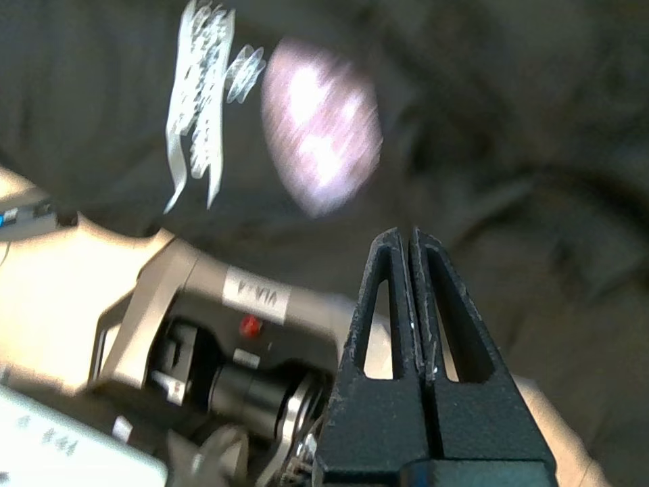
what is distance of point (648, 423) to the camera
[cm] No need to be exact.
It's about 16 cm away.
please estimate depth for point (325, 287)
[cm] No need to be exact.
It's about 22 cm away.
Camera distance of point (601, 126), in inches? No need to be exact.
That's 6 in.
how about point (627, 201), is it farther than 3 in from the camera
Yes
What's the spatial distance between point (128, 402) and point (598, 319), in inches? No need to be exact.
Straight line: 16 in.
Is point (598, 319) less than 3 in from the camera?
No
